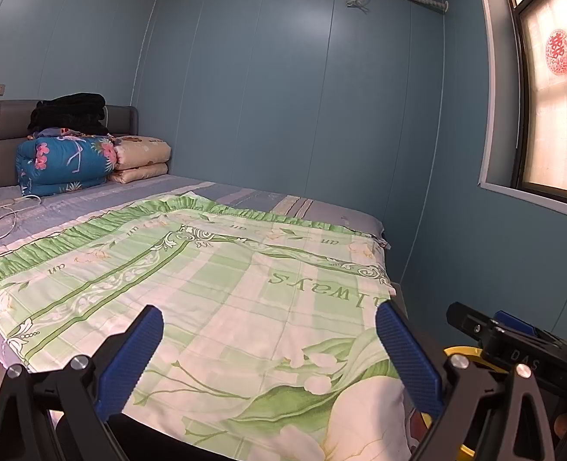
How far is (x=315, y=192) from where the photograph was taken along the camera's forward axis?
1.929 meters

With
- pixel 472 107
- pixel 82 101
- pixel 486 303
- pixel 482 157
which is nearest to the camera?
pixel 486 303

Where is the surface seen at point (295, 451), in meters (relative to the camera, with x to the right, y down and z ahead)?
(0.021, 0.286, 0.257)

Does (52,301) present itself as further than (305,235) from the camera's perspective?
No

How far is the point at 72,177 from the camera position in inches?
46.46

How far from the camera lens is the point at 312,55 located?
1663mm

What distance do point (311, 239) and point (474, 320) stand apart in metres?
0.893

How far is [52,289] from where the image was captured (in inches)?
17.38

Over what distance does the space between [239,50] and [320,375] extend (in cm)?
223.0

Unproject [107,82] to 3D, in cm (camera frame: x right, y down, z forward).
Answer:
(-161.0, -138.8, 178.1)

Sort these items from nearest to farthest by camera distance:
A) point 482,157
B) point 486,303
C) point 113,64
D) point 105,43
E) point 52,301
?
1. point 52,301
2. point 486,303
3. point 482,157
4. point 105,43
5. point 113,64

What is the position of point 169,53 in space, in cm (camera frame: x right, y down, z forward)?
(-105.4, -168.1, 193.9)

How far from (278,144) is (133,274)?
1543 mm

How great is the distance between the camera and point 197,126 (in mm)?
2049

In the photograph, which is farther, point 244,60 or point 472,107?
point 244,60

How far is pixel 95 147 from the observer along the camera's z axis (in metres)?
1.275

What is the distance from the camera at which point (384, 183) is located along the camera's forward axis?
5.810ft

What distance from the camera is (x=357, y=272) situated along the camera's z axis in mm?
833

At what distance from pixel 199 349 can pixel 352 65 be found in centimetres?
195.0

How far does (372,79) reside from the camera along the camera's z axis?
5.253ft

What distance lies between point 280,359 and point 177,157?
2.153 meters

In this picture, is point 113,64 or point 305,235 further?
point 113,64

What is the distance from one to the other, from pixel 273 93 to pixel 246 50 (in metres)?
0.468
